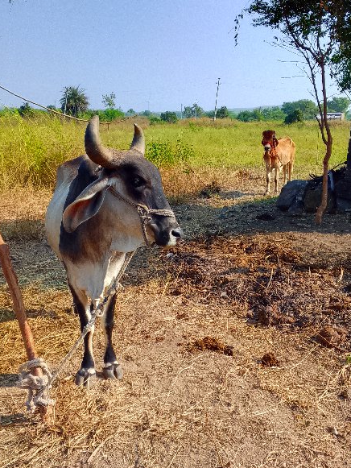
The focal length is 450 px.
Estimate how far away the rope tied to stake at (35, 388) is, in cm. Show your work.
Endpoints: (28, 360), (45, 407)
Actual span ~ 28.3 cm
Apparent span = sqrt((45 - 28)**2 + (407 - 360)**2) = 50 px
Depth = focal length * actual span / apparent span = 450 * 28.3 / 50 = 254.7 cm
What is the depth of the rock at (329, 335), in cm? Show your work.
Endpoints: (315, 336), (346, 336)
Actual span ~ 27.0 cm
Apparent span = 346 - 315 = 31 px
Depth = focal length * actual span / apparent span = 450 * 27.0 / 31 = 391.9 cm
